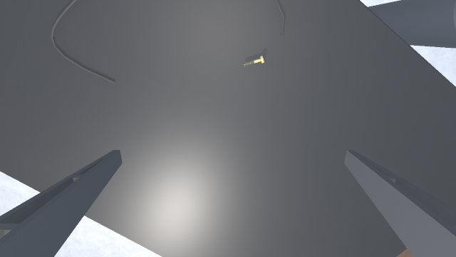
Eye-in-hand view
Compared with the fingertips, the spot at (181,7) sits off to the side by 7 cm left.
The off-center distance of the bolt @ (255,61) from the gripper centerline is 3 cm right.
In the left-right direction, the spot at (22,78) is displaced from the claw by 31 cm left.
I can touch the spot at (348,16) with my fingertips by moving 15 cm right, 8 cm up and 25 cm forward.
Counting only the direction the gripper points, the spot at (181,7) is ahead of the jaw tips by 25 cm.
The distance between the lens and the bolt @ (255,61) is 34 cm.
